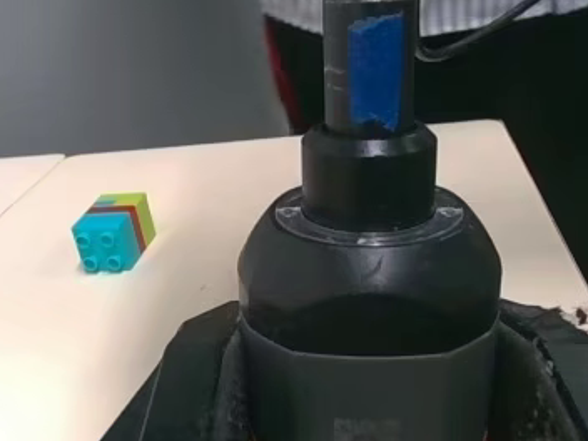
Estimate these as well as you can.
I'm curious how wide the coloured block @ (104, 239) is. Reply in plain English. To fit around the coloured block @ (104, 239), the fingers should spread 3.6 cm.
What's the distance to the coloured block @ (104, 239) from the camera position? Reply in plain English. The range from the camera to the coloured block @ (104, 239) is 39.6 cm.
